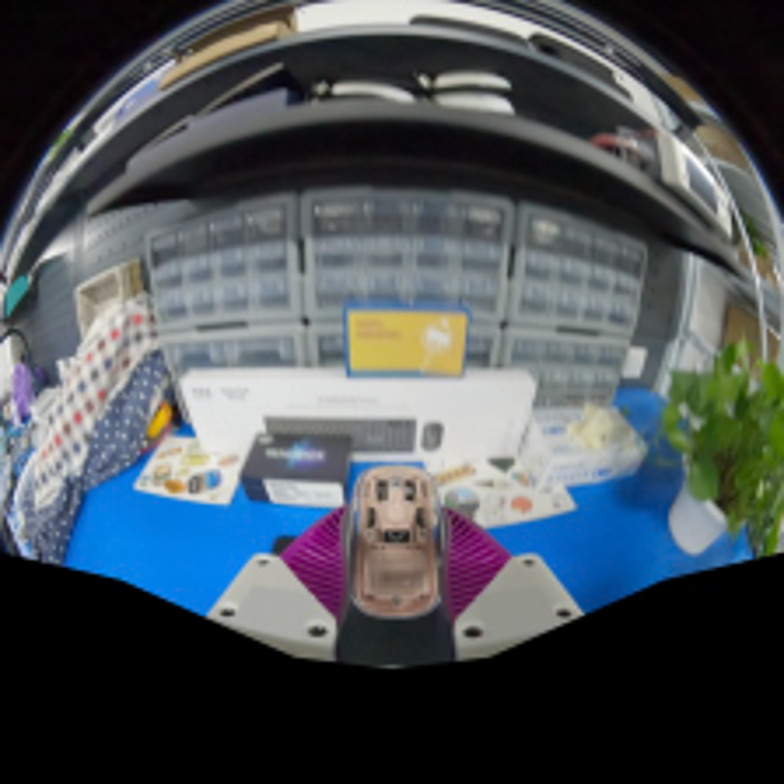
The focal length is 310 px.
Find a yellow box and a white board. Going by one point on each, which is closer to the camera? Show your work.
Yellow box: pixel (407, 341), depth ≈ 37.3 cm
White board: pixel (351, 414), depth ≈ 42.4 cm
Depths: 37.3 < 42.4
Answer: yellow box
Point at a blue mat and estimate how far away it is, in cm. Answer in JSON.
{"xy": [159, 544], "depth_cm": 28.2}
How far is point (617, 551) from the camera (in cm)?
28.3
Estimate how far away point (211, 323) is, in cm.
42.1
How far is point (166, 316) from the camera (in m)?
0.405
